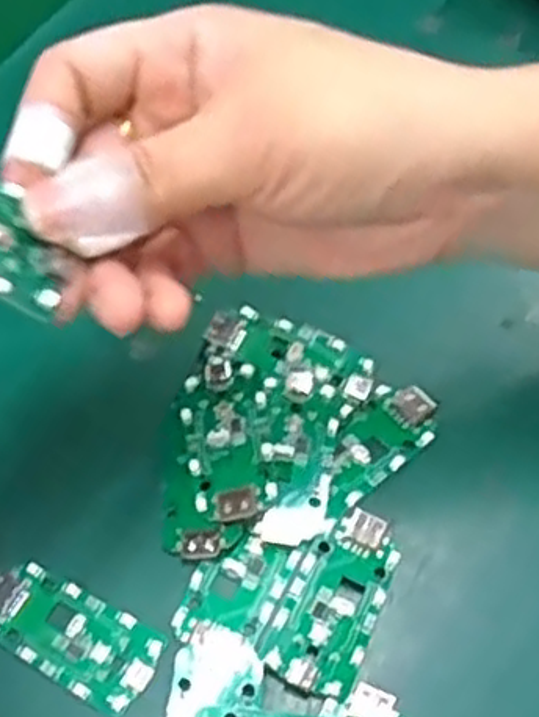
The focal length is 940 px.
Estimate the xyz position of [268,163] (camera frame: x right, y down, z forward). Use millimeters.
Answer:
(-1, -44, 227)

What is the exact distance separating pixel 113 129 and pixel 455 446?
0.172 m

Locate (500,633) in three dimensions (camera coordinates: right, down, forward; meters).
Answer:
(0.079, 0.094, 0.319)

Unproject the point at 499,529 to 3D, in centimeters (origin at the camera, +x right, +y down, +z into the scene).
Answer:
(8.3, 6.2, 34.1)

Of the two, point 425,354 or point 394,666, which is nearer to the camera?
point 394,666

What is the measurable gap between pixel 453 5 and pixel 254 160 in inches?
11.87

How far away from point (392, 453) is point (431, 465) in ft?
0.049

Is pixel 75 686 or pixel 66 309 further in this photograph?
pixel 75 686

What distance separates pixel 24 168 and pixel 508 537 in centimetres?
21.2

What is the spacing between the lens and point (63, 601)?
0.308 metres

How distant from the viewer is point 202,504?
323mm

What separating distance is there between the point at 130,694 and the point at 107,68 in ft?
0.618

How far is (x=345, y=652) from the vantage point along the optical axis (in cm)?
30.3

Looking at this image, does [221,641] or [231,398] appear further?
[231,398]

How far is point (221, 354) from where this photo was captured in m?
0.358

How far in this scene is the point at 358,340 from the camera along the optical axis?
0.366m

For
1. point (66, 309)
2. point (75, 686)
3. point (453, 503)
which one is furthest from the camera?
point (453, 503)

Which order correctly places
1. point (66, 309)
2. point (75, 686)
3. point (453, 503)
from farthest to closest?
point (453, 503) > point (75, 686) > point (66, 309)

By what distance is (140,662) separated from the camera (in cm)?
29.9

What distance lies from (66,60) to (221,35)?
39mm

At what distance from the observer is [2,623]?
30.2 cm

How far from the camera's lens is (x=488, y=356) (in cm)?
37.1

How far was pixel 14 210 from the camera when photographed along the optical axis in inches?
8.95
